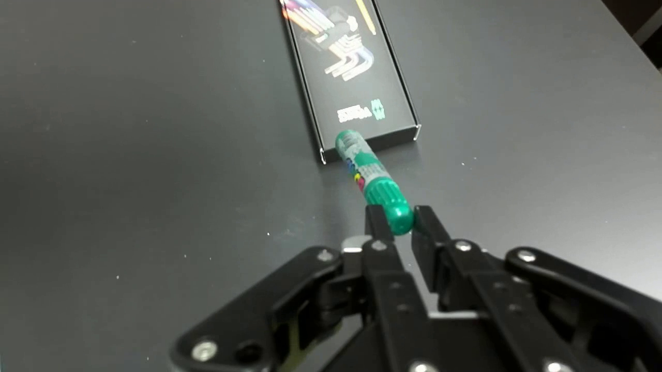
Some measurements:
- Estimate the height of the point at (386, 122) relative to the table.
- It's 33 millimetres up.
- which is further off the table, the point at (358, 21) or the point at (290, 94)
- The point at (358, 21) is higher.
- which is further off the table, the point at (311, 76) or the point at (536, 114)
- The point at (311, 76) is higher.
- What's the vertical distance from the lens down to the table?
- It's 354 millimetres up.
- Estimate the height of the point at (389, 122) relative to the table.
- Its height is 33 millimetres.
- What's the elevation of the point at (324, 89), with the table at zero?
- Its height is 34 millimetres.
